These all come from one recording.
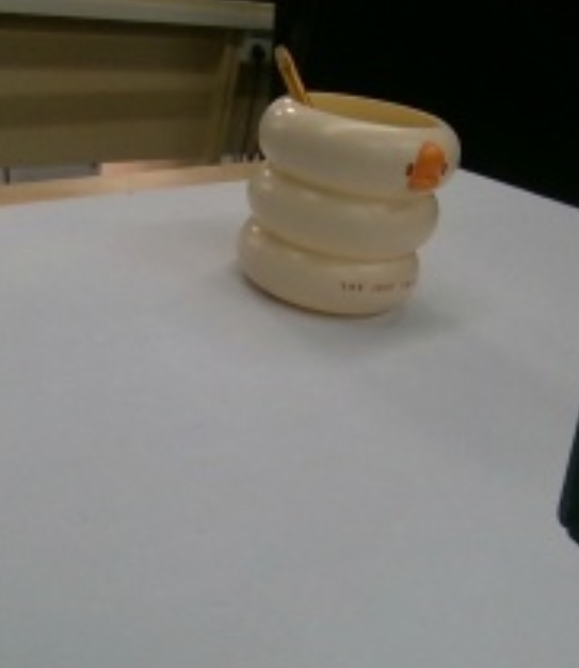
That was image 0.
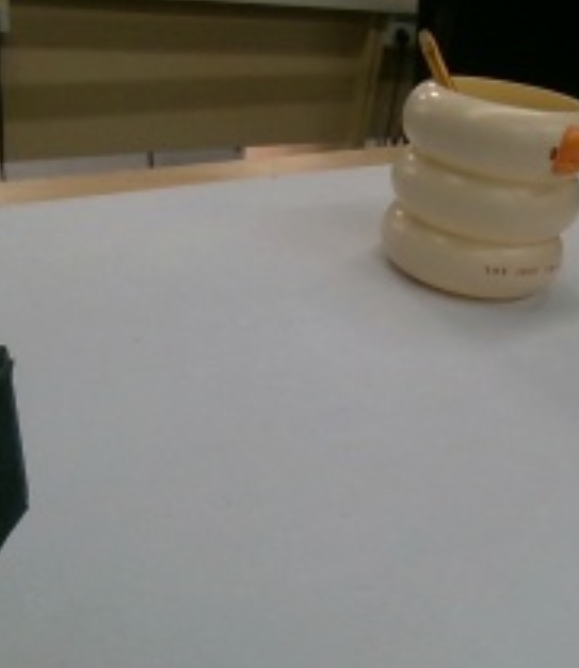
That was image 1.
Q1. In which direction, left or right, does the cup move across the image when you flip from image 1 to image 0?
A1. left

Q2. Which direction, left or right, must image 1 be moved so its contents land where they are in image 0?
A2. left

